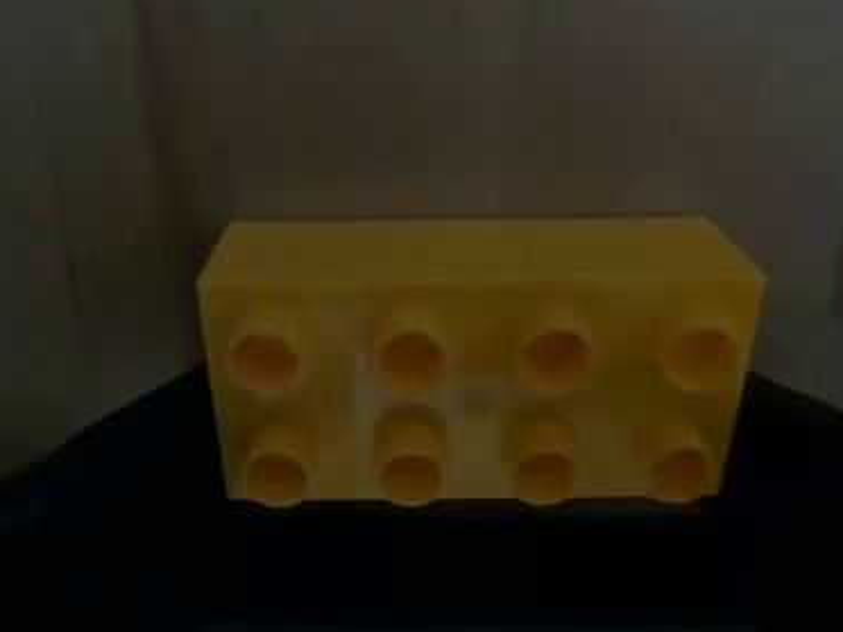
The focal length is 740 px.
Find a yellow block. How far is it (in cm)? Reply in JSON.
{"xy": [479, 356], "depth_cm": 8.3}
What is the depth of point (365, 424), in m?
0.09
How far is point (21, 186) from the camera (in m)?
0.10
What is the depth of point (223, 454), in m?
0.09
